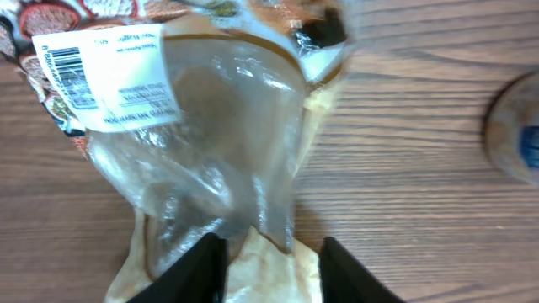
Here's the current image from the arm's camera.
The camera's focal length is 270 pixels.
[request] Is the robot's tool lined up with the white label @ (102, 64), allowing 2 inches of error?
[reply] No
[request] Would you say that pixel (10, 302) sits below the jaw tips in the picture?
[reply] Yes
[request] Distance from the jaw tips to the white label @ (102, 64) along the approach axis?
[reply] Around 4 centimetres
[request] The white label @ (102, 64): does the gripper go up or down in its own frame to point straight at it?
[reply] Up
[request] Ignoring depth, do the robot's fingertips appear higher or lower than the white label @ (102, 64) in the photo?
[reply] Lower
